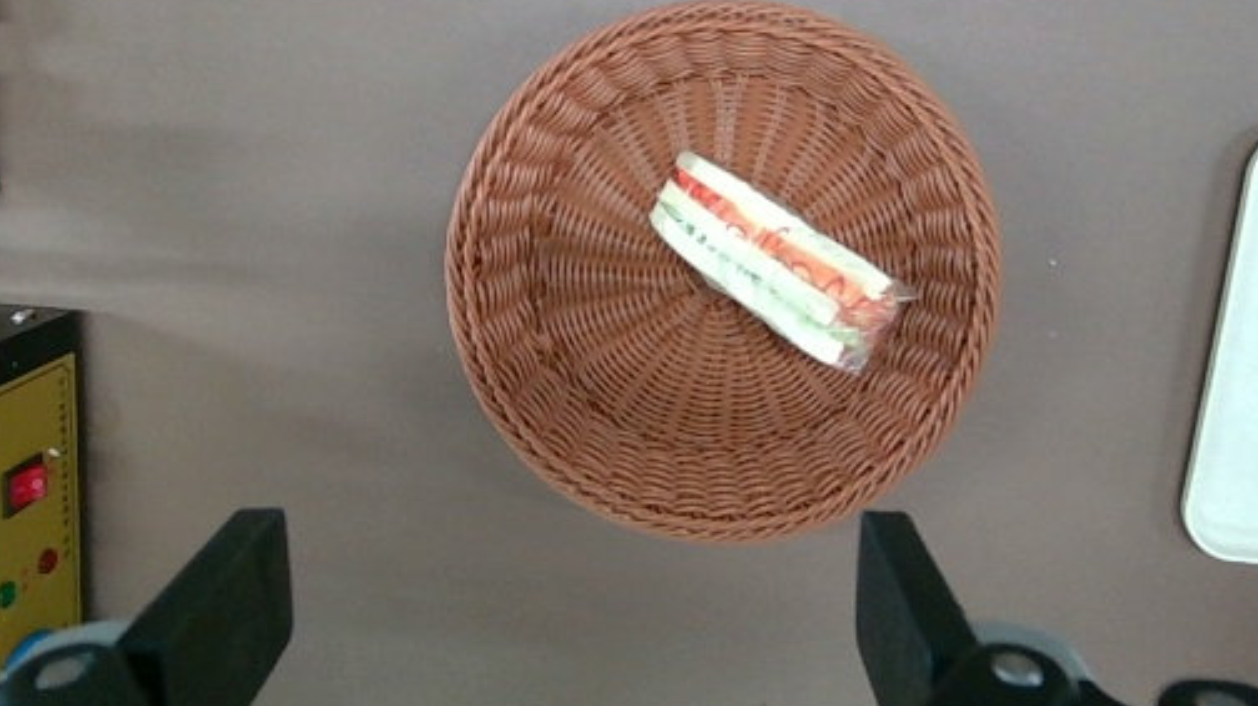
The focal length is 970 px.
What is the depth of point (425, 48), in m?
0.556
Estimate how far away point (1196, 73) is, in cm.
54.9
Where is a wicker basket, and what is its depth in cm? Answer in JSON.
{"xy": [570, 350], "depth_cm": 56.7}
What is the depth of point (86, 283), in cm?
58.0
